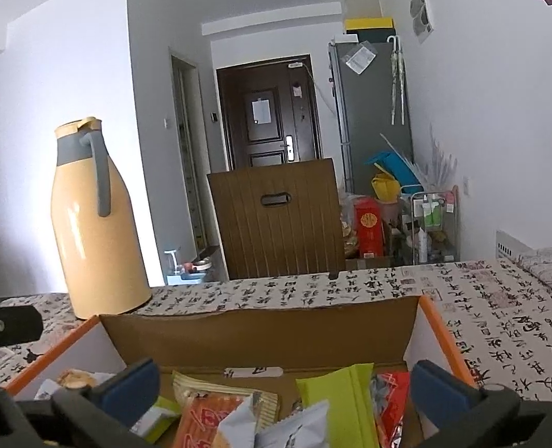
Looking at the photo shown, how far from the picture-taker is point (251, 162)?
4944mm

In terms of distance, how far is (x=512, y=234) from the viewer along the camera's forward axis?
1.23 meters

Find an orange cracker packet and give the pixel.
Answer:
[208,429]

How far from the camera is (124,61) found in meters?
2.58

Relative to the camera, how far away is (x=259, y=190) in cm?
118.9

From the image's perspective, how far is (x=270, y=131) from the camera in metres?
4.85

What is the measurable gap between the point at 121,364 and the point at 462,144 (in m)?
1.82

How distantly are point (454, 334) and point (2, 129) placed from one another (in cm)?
376.0

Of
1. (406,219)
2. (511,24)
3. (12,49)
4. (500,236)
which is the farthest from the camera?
(12,49)

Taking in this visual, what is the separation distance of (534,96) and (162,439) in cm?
125.4

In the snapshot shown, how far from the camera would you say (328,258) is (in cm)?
121.1

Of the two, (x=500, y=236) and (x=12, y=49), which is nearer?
(x=500, y=236)

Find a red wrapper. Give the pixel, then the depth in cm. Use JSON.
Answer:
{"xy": [391, 407], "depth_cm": 23.6}

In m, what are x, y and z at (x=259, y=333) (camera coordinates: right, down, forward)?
(-0.016, 0.100, 0.344)

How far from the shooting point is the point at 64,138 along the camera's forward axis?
1.747 feet

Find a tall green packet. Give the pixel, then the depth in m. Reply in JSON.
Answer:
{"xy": [348, 407], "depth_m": 0.201}

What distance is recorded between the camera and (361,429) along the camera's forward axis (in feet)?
0.60

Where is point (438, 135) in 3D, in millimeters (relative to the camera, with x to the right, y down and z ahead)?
(968, -555, 2146)

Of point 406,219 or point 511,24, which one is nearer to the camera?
point 511,24

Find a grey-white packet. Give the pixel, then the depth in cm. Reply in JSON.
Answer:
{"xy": [293, 439], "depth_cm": 16.1}

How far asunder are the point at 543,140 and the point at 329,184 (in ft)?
2.30
